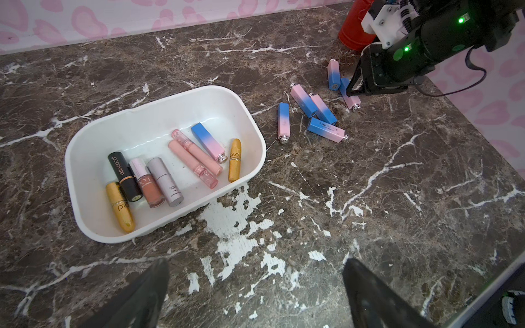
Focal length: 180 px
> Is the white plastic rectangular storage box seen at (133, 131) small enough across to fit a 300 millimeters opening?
Yes
